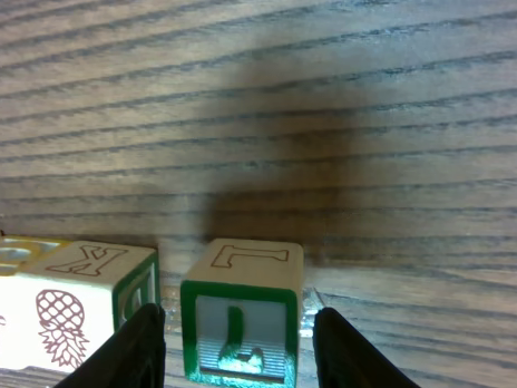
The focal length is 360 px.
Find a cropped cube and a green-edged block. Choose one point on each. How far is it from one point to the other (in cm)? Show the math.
Cropped cube: at (241, 289), depth ≈ 8.4 cm
Green-edged block: at (237, 372), depth ≈ 8.5 cm
Gap in the image plane ≈ 2.0 cm
Depth gap = 8.5 - 8.4 = 0.1 cm
Distance = √(gap in the image plane² + depth gap²) = √(2.0² + 0.1²) = 2.0 cm
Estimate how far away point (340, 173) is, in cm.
10.7
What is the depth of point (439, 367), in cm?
11.5
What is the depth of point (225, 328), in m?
0.085
